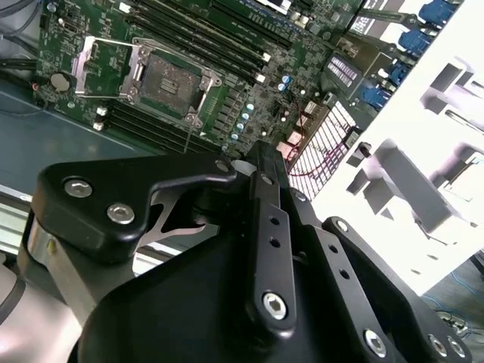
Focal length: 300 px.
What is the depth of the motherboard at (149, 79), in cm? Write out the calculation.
Physical size ≈ 32.2 cm
Endpoints: (35, 79), (320, 79)
Size in pixels = 320 - 35 = 285 px
Distance = focal length · physical size / size in pixels = 300 · 32.2 / 285 = 33.9 cm
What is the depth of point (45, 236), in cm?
7.4
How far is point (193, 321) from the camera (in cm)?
6.0
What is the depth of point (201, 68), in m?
0.326
